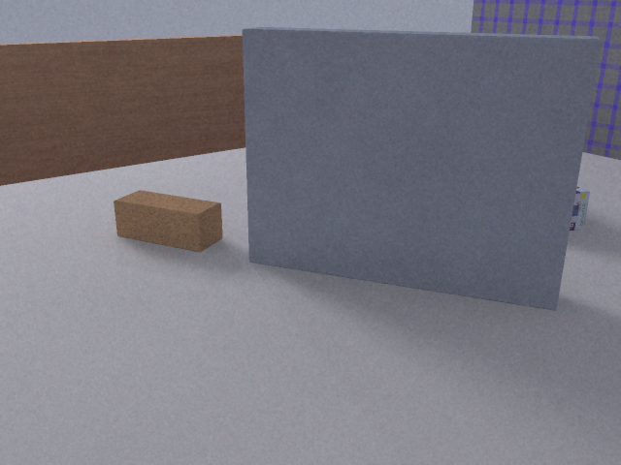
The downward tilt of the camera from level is 21 degrees.
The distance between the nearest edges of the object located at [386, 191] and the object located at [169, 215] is 4 cm.
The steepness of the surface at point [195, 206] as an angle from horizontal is 0 degrees.
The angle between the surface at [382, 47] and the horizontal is 90 degrees.
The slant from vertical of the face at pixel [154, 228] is 0 degrees.
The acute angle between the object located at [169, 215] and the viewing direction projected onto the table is 66 degrees.
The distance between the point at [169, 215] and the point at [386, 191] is 16 cm.
